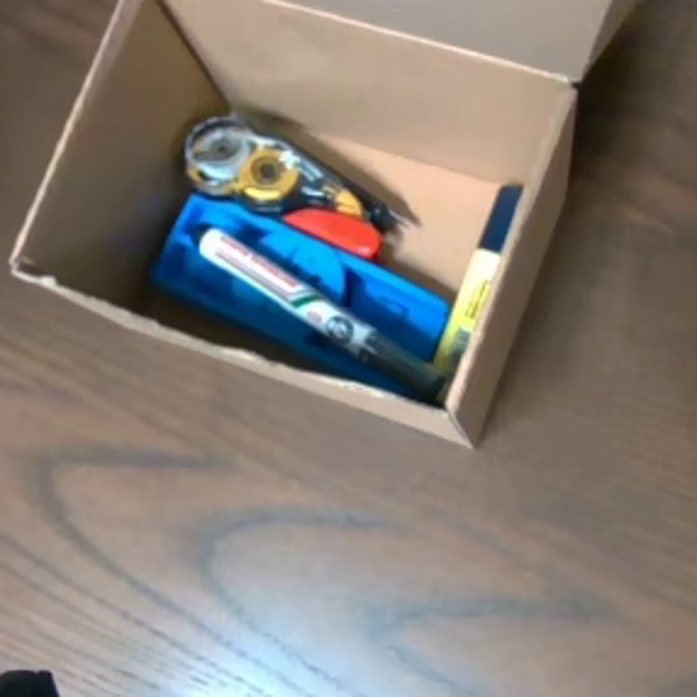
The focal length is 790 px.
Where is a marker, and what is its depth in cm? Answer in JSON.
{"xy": [354, 337], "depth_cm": 35.5}
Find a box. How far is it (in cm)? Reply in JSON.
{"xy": [415, 86], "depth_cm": 33.9}
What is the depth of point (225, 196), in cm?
38.6
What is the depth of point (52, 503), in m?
0.403
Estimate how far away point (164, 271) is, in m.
0.388
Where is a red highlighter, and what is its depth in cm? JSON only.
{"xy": [332, 227], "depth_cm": 37.8}
